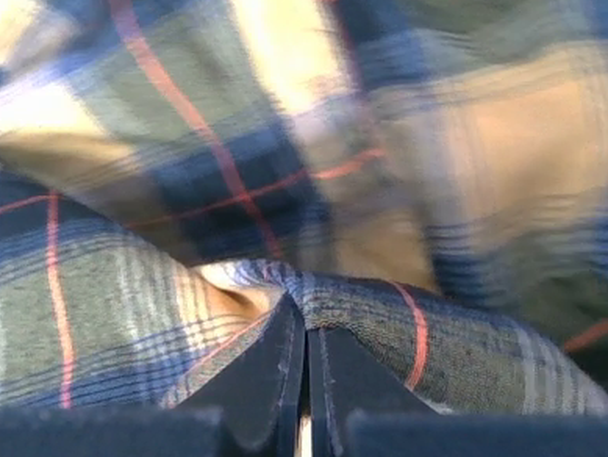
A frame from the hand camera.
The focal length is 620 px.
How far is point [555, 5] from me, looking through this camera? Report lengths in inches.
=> About 6.4 inches
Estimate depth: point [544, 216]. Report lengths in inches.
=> About 7.4 inches
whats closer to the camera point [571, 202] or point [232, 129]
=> Point [571, 202]
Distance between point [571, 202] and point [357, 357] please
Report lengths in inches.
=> About 4.5 inches
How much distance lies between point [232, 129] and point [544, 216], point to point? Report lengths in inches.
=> About 4.7 inches
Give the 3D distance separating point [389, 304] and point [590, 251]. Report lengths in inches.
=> About 3.3 inches
